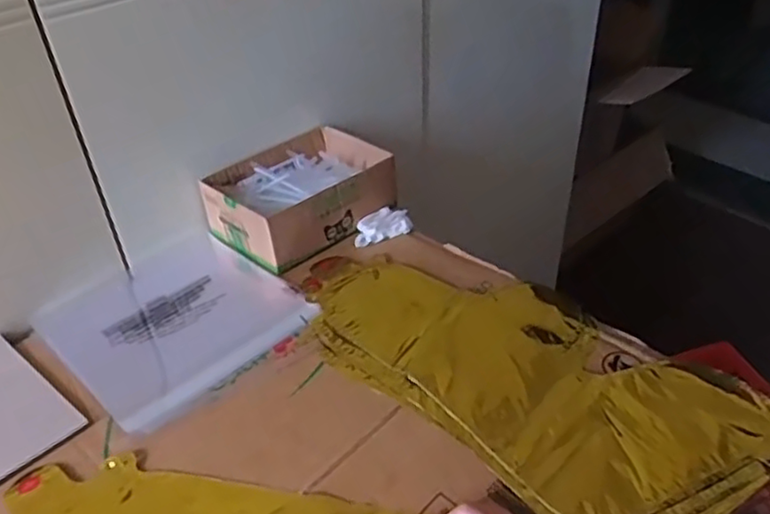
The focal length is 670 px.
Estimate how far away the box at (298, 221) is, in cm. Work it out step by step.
Edge pixels: (214, 236), (391, 153)
Physical size ≈ 22.1 cm
Size in the image = √((391 − 214)² + (236 − 153)²) = 195 px
Distance = focal length × physical size / size in the image = 670 × 22.1 / 195 = 75.9 cm
